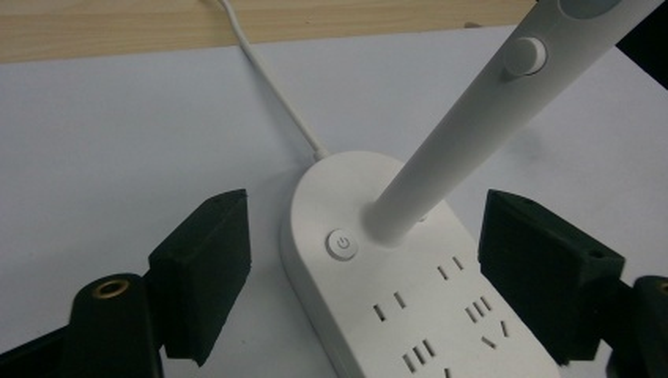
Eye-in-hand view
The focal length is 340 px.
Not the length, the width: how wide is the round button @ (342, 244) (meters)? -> 0.015 meters.
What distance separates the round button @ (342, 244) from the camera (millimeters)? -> 166 millimeters.
